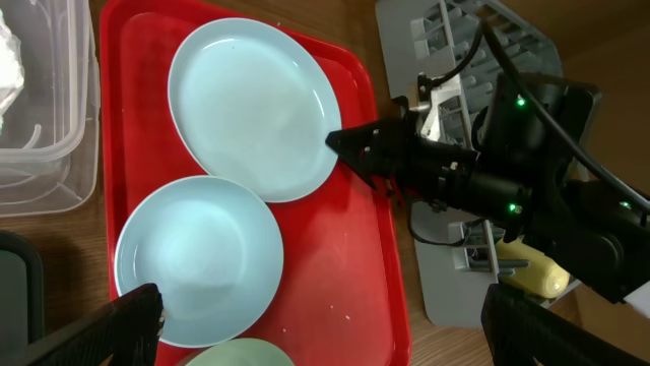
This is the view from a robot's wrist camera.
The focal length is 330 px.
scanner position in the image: No scanner in this image
